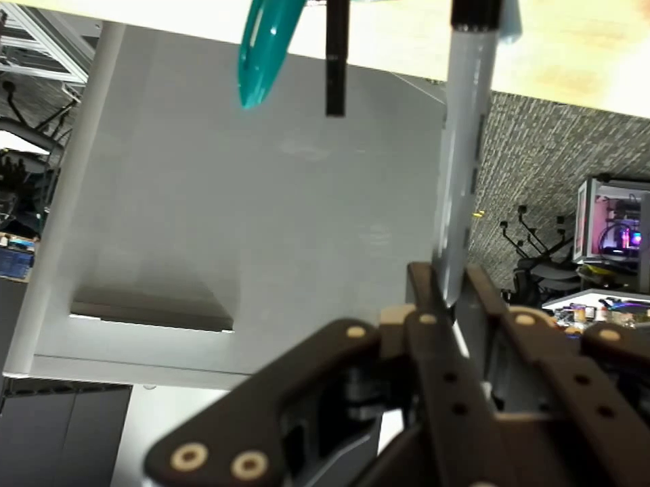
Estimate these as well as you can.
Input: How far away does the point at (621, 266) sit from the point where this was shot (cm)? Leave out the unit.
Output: 274
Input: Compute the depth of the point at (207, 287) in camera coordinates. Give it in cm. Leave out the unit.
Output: 131
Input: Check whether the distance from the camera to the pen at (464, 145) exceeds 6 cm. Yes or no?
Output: Yes
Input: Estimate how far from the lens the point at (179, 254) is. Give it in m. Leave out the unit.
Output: 1.28
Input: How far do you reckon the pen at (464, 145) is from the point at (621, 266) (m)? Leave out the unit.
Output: 3.10
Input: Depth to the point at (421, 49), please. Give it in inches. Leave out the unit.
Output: 14
